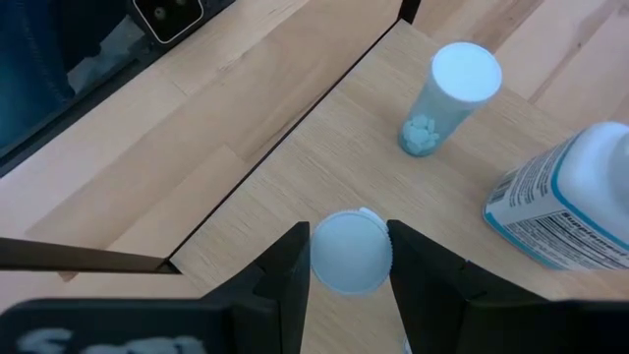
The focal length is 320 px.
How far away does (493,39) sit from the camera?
0.828 feet

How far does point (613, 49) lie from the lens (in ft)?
0.821

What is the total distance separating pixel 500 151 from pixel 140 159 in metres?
0.229

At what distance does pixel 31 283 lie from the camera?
0.196 meters

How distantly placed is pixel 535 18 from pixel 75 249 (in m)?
0.339

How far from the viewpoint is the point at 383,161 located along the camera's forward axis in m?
0.172

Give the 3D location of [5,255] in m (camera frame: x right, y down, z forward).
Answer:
(-0.072, 0.017, 0.073)

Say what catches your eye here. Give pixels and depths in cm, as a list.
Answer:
- big white bottle [569, 201]: 11.0 cm

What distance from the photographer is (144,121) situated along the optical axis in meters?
0.229

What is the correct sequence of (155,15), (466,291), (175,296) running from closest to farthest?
(466,291) < (175,296) < (155,15)

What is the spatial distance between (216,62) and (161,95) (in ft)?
0.158

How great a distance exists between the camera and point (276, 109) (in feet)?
0.762

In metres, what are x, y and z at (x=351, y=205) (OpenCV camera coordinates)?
(0.018, 0.013, 0.165)

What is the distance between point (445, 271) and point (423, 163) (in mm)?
112

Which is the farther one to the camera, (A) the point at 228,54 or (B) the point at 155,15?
(A) the point at 228,54

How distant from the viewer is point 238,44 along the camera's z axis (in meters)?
0.249

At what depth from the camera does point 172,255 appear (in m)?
0.158

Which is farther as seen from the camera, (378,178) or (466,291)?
(378,178)
